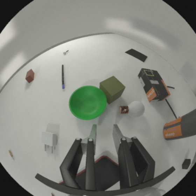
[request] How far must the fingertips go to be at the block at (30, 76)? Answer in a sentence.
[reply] The separation between the fingertips and the block at (30, 76) measures 325 mm.
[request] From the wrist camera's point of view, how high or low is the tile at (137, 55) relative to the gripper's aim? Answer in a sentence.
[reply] In the gripper frame, the vertical correction needed to align with the tile at (137, 55) is 249 mm up.
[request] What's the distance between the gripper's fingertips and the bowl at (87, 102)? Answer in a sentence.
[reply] Distance from the claw tips to the bowl at (87, 102) is estimated at 73 mm.
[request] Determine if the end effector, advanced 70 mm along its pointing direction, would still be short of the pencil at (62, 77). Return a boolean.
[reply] true
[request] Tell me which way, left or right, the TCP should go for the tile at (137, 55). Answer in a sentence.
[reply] Horizontally, the tile at (137, 55) is offset from the gripper to the right.
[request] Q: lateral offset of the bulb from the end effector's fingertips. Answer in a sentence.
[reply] The left/right gap between the gripper fingers and the bulb measures 55 mm right.
